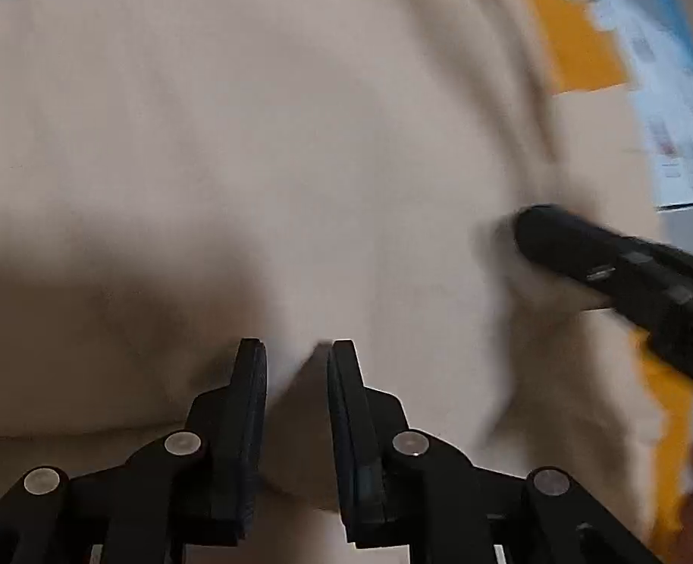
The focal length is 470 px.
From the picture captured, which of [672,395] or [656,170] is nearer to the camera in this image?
[672,395]

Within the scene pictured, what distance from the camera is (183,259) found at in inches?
5.02

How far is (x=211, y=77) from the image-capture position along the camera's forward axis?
0.13m

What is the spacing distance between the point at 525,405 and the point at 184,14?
209 millimetres

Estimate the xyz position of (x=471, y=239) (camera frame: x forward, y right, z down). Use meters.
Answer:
(0.182, 0.050, -0.016)

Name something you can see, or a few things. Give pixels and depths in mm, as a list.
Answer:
- beige garment [186,80]: 127 mm

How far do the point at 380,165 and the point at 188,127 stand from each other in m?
0.07

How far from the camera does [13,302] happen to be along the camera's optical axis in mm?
102

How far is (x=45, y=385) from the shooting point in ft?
0.35

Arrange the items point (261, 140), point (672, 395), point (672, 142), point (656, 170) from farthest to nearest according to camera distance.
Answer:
1. point (672, 142)
2. point (656, 170)
3. point (672, 395)
4. point (261, 140)

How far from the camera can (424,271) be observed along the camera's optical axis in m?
0.17

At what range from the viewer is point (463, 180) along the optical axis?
0.18 metres

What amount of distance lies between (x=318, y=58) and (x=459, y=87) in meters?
0.07

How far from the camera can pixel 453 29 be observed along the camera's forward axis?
17.5 centimetres

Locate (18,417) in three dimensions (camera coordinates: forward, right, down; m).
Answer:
(0.102, -0.088, 0.040)

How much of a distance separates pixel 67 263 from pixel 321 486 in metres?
0.10

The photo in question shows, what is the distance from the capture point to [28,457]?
103 mm

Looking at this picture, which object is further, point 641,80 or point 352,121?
point 641,80
